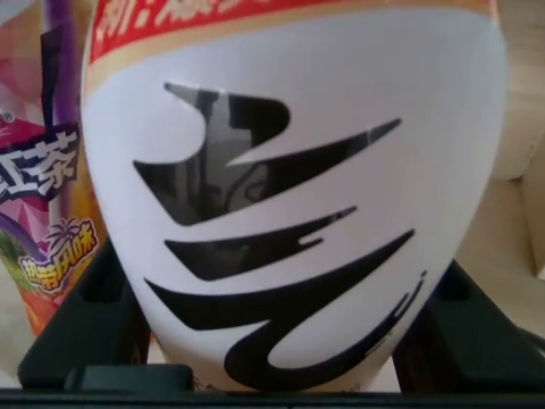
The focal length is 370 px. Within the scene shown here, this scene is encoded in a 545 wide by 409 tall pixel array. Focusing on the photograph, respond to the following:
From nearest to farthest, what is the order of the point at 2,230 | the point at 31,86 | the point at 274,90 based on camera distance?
the point at 274,90
the point at 31,86
the point at 2,230

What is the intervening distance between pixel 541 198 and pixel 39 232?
0.925 feet

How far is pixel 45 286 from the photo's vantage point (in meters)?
0.148

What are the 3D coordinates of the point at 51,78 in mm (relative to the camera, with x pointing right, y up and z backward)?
(-66, 38, -107)

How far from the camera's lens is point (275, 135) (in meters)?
0.047

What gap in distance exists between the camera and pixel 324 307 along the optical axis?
0.205 feet

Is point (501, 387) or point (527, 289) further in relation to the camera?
point (527, 289)

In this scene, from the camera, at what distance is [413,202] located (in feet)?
0.185

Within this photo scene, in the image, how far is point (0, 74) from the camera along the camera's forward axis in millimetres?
96

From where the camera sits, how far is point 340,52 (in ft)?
0.146

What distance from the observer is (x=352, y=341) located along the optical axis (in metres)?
0.071

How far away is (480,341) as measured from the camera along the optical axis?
7.5cm

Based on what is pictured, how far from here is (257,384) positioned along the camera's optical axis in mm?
75

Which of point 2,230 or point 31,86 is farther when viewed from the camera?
point 2,230

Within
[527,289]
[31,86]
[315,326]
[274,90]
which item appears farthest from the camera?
[527,289]

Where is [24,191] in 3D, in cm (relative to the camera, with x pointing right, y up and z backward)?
(-8.3, 0.4, -11.9)

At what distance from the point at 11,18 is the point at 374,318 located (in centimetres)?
11.3

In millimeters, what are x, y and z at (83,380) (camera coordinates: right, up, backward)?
(-31, -29, -60)

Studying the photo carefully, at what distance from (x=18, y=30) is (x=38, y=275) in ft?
0.313

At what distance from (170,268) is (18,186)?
9.0cm

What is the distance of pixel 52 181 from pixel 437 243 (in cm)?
11.7

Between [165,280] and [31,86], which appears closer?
[165,280]

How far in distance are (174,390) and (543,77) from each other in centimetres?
30.0
